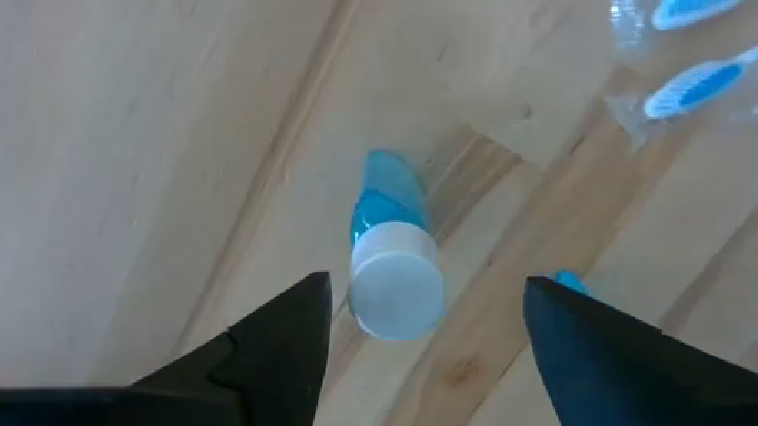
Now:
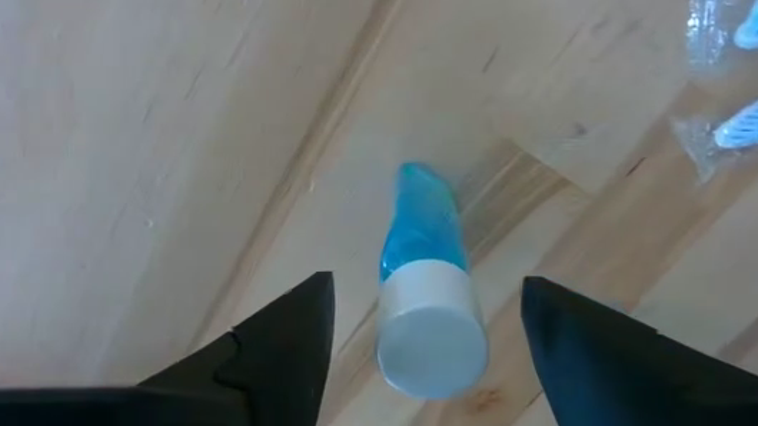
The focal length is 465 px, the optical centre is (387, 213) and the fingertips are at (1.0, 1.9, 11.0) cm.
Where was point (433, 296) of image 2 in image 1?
[397, 248]
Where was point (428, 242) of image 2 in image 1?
[393, 210]
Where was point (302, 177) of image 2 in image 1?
[277, 171]
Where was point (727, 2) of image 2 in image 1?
out of view
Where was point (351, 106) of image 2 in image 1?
[318, 102]
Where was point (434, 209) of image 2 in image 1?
[399, 186]
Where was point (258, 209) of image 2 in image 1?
[238, 204]
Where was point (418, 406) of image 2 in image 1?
[401, 382]
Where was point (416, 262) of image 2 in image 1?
[382, 224]
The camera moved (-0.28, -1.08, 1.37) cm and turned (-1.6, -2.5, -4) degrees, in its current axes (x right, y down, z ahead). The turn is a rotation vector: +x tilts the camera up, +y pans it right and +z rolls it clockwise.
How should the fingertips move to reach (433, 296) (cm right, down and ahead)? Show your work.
Same point in image 1: (397, 248)
Lens distortion: small
With the camera's turn undone = (397, 248) rotated by (1.6, 2.5, 4) degrees = (415, 236)
Disparity in y = 236 - 296 = -60 px
Pixels from centre = 236 - 213 = 23 px
Depth = (focal length · move down - pixels from centre · move ahead) / disparity = (465 · (-1.08) - 23 · 1.37) / (-60) = (-502.2 - 31.51) / (-60) = -533.71 / (-60) = 8.9 cm
Right of the camera = (x - centre x) · depth / focal length = (433 - 387) · 8.9 / 465 = 0.9 cm
Down from the camera = (y - centre y) · depth / focal length = (296 - 213) · 8.9 / 465 = 1.6 cm
From the fingertips = (right, down, depth) - fingertips = (0.9, 1.6, 8.9) - (1.0, 1.9, 11.0) = (-0.1, -0.3, -2.1) cm
Between the fingers? yes
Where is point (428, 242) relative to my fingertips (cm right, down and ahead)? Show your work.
Same point in image 1: (393, 210)
Lens distortion: small
With the camera's turn undone = (393, 210) rotated by (1.6, 2.5, 4) degrees = (414, 198)
Disparity in y = 198 - 242 = -44 px
Pixels from centre = 198 - 213 = -15 px
Depth = (focal length · move down - pixels from centre · move ahead) / disparity = (465 · (-1.08) - (-15) · 1.37) / (-44) = (-502.2 - (-20.55)) / (-44) = -481.65 / (-44) = 10.9 cm
Right of the camera = (x - centre x) · depth / focal length = (428 - 387) · 10.9 / 465 = 1.0 cm
Down from the camera = (y - centre y) · depth / focal length = (242 - 213) · 10.9 / 465 = 0.7 cm
From the fingertips = (right, down, depth) - fingertips = (1.0, 0.7, 10.9) - (1.0, 1.9, 11.0) = (0.0, -1.2, -0.1) cm
Between the fingers? maybe
